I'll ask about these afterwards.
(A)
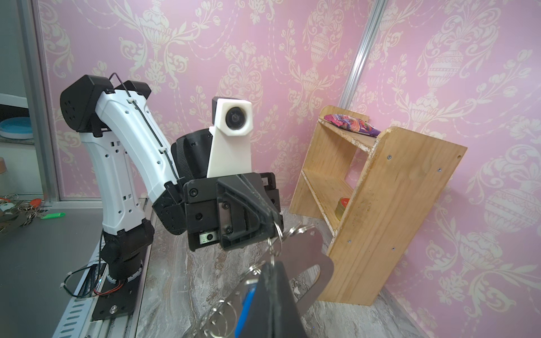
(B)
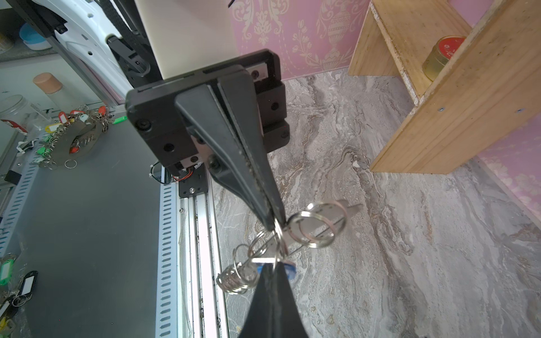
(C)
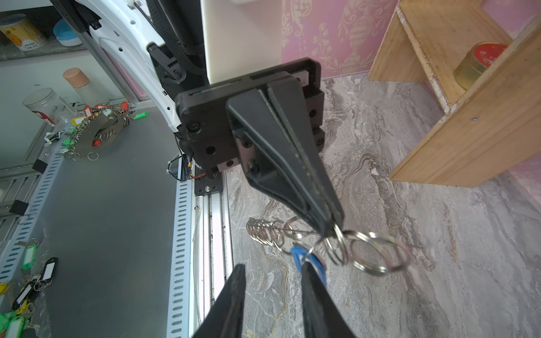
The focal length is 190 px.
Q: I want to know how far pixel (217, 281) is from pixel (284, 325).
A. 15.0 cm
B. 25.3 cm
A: A. 15.0 cm
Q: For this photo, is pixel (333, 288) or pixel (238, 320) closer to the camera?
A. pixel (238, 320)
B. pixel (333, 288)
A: A. pixel (238, 320)
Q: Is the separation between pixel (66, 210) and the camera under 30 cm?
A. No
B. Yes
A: A. No
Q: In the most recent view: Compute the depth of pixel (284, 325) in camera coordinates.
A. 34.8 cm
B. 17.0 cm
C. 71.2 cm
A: A. 34.8 cm
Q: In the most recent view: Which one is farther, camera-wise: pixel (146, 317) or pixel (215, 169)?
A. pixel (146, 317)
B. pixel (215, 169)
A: A. pixel (146, 317)
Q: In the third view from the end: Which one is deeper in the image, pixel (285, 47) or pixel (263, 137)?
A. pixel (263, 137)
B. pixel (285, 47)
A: A. pixel (263, 137)
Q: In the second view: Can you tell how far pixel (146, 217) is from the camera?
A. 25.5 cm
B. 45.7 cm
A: B. 45.7 cm
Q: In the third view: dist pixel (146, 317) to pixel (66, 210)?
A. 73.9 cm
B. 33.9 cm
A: B. 33.9 cm
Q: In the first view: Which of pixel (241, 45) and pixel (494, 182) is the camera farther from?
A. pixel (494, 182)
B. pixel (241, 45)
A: B. pixel (241, 45)
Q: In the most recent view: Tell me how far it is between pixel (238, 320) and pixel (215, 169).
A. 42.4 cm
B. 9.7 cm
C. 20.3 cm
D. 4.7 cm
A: B. 9.7 cm
